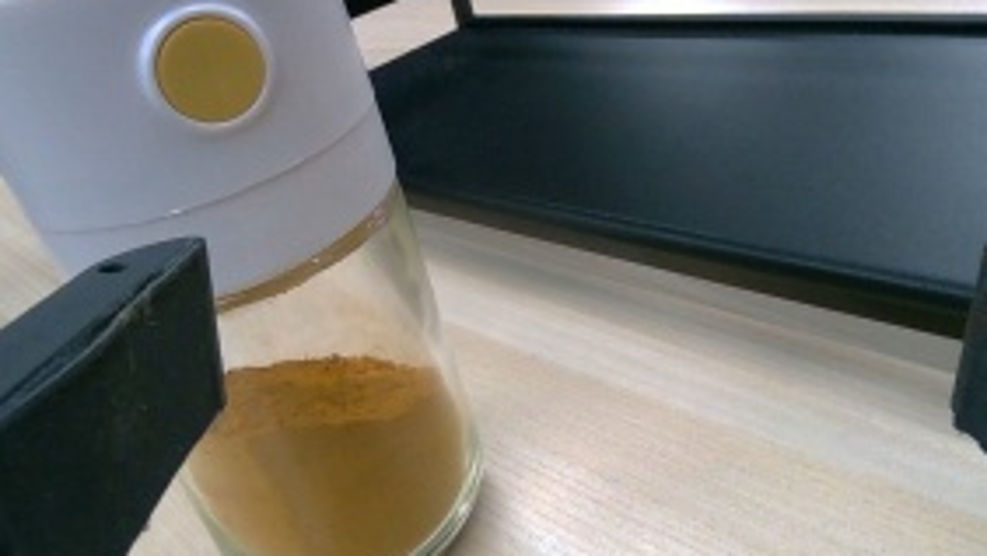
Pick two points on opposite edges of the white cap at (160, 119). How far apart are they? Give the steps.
Actual size ≈ 3.5 cm
Endpoints: (1, 171), (357, 55)
Apparent size = √((357 - 1)² + (171 - 55)²) = 374 px
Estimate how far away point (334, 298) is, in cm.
8.2
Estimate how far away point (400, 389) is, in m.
0.092
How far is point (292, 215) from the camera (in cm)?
7.6
